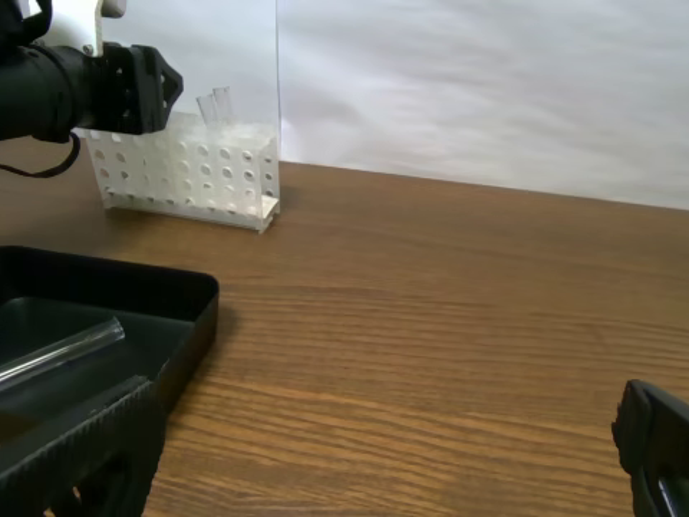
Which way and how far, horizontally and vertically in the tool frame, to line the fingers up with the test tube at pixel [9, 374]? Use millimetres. 252 mm to the left and 136 mm down
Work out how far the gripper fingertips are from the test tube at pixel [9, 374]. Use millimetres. about 327 mm
